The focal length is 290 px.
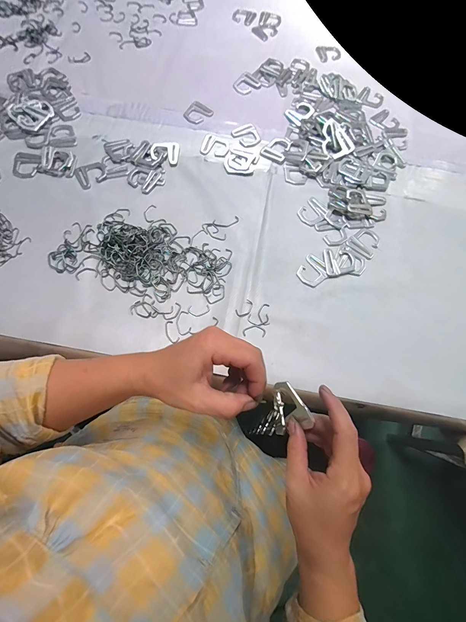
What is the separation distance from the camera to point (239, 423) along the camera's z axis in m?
0.533

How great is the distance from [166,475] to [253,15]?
3.084ft

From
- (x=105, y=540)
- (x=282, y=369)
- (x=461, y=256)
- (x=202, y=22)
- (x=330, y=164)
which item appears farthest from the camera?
(x=202, y=22)

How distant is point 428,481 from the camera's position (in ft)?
3.683

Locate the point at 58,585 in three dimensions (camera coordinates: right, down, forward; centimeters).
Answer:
(-9.6, 15.1, 15.8)

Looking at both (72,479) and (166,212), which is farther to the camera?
(166,212)

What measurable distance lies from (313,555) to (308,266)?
361mm

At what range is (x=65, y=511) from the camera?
0.187 meters

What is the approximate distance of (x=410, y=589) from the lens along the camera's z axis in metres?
1.038

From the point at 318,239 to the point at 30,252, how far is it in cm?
47.1

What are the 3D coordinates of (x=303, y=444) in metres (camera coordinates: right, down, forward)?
(0.066, 0.125, 0.268)

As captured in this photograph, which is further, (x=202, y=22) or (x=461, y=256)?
(x=202, y=22)

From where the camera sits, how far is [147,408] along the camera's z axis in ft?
1.395

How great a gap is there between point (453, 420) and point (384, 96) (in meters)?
0.628

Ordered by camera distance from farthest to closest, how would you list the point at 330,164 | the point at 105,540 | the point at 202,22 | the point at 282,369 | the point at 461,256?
the point at 202,22, the point at 330,164, the point at 461,256, the point at 282,369, the point at 105,540

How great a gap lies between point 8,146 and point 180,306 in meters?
0.454

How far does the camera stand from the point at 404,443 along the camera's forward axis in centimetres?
103.5

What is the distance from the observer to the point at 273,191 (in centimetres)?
51.0

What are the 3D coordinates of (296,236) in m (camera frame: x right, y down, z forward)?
(0.108, -0.126, 0.482)

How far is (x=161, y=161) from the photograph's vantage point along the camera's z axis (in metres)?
0.523

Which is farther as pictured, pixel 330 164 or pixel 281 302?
pixel 330 164

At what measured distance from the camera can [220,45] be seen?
626 millimetres

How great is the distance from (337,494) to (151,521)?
14.1 centimetres
